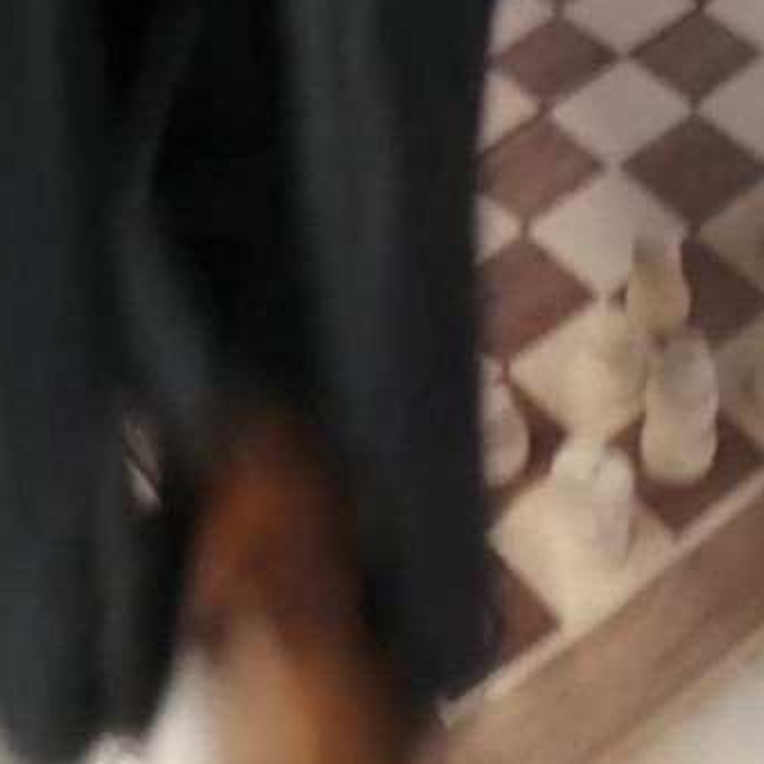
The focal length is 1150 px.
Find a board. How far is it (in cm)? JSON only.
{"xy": [676, 55], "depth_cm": 30.4}
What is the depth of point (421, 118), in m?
0.06
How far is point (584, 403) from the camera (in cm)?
26.3
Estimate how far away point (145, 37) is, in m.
0.06
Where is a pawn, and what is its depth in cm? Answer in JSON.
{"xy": [676, 444], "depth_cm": 23.5}
